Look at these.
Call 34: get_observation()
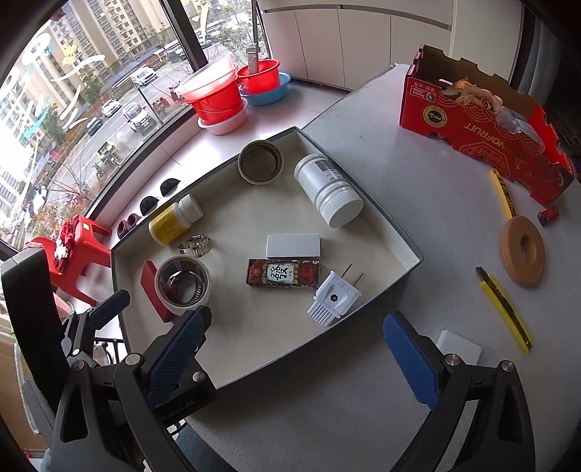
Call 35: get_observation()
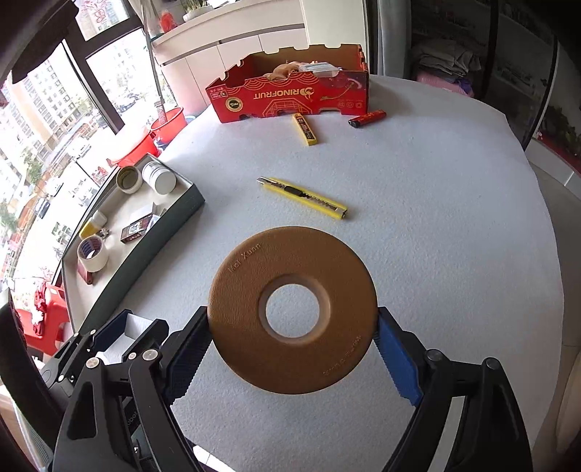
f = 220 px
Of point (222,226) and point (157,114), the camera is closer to point (222,226).
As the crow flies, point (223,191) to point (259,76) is 42.5 cm.
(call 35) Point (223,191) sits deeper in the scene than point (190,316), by 7.7 cm.
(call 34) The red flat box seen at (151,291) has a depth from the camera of 20.8 cm.
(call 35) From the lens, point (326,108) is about 33.2 cm away.
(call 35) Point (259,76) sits 46.9 cm from the camera.
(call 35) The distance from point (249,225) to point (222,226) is 3.6 cm.
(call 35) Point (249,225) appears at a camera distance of 25.5 cm.
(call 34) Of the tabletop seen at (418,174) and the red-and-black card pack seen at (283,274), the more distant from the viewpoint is the tabletop.
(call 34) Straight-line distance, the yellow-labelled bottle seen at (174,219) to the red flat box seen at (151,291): 8.4 cm.
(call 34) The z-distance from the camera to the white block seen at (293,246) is 20.3 cm.
